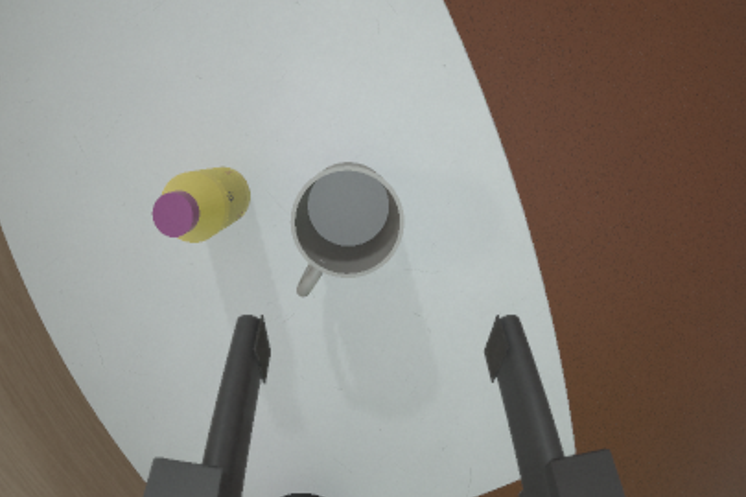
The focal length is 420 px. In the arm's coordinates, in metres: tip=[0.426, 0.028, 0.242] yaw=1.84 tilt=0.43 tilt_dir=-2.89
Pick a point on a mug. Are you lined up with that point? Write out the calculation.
Mug: at (345, 223)
Spot straight below the gripper: (362, 222)
Gap right in the image: about -0.016 m
Gap up in the image: about -0.001 m
Image right, in the arm's axes = (cos(yaw), sin(yaw)) = (cos(1.84), sin(1.84)) = (-0.266, 0.964)
Image up, in the arm's axes = (-sin(yaw), cos(yaw)) = (-0.964, -0.266)
Move = gap right * image right + gap up * image up = -0.016 * (-0.266, 0.964) + (-0.001) * (-0.964, -0.266) = (0.005, -0.015) m
New position = tip + move = (0.426, 0.028) + (0.005, -0.015) = (0.431, 0.013) m
Distance to move = sqrt(0.005^2 + (-0.015)^2) = 0.016 m
Lined up (within 0.02 m)? 0.016 < 0.02, so yes
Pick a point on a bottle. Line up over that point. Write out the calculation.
Bottle: at (201, 203)
Spot straight below the gripper: (362, 222)
Gap right in the image: about -0.113 m
Gap up in the image: about 0.029 m
Image right, in the arm's axes = (cos(yaw), sin(yaw)) = (cos(1.84), sin(1.84)) = (-0.266, 0.964)
Image up, in the arm's axes = (-sin(yaw), cos(yaw)) = (-0.964, -0.266)
Move = gap right * image right + gap up * image up = -0.113 * (-0.266, 0.964) + 0.029 * (-0.964, -0.266) = (0.002, -0.117) m
New position = tip + move = (0.426, 0.028) + (0.002, -0.117) = (0.428, -0.089) m
Distance to move = sqrt(0.002^2 + (-0.117)^2) = 0.117 m
Lined up before the move (within 0.02 m)? 0.117 >= 0.02, so no
